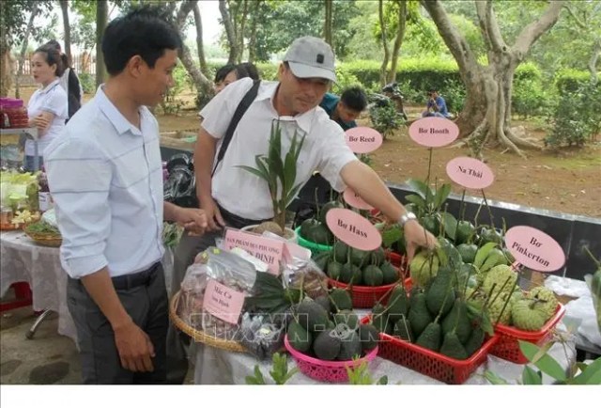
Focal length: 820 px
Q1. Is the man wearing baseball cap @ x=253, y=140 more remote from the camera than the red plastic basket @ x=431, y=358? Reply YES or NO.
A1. YES

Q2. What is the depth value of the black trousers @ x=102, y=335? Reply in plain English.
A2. About 2.66 m.

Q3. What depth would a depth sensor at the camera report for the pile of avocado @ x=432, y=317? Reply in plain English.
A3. I'd estimate 2.60 m.

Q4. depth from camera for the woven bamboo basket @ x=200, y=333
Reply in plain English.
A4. Around 2.57 m.

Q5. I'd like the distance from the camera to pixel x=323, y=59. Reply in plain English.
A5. About 2.99 m.

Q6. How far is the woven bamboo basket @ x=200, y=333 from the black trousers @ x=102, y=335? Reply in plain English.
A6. Approximately 0.34 m.

